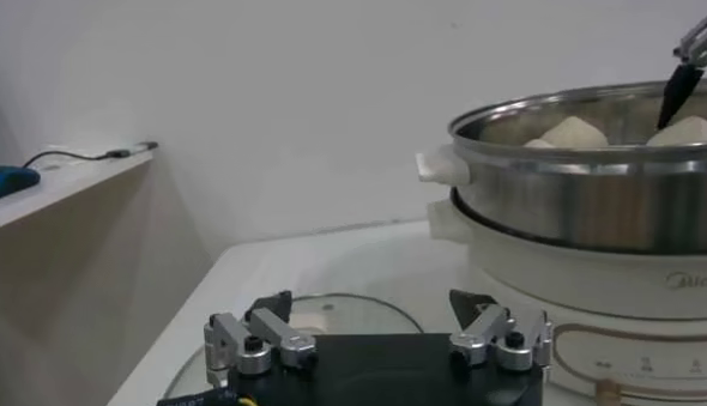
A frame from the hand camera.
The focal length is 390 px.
<question>steamer visible?</question>
<answer>Yes</answer>
